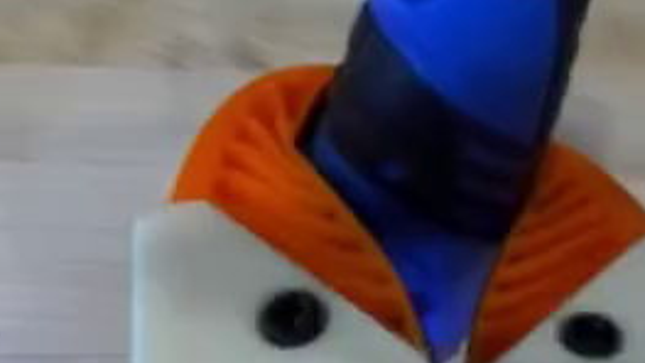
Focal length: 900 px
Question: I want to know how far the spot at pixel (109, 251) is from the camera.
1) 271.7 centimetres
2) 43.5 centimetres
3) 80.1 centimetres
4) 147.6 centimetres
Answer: 2

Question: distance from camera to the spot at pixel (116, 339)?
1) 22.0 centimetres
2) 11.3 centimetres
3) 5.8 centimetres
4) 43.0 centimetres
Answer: 4

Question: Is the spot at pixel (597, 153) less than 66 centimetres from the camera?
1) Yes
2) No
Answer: 1

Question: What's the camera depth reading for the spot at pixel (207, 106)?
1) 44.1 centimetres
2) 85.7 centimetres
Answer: 1

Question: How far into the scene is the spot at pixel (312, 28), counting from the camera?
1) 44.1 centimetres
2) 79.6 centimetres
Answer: 1

